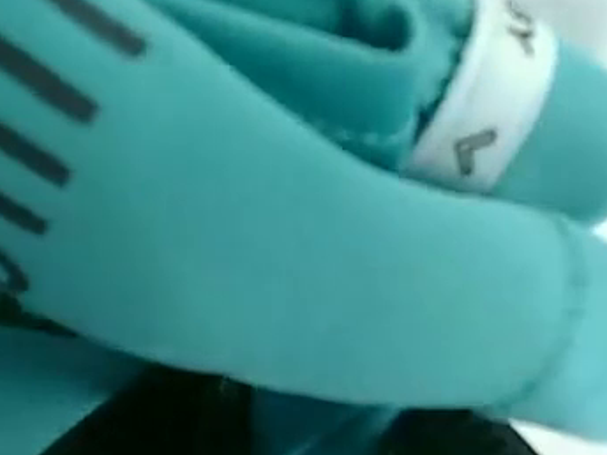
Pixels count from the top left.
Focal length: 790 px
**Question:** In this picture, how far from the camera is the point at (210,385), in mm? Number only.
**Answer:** 115

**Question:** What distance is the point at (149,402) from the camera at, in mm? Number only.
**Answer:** 110

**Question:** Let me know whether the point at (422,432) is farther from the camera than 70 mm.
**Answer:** Yes.

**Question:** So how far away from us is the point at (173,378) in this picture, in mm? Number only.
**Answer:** 117

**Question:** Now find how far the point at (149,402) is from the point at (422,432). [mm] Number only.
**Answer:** 38

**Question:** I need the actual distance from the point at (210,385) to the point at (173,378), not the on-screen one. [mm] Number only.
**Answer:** 6

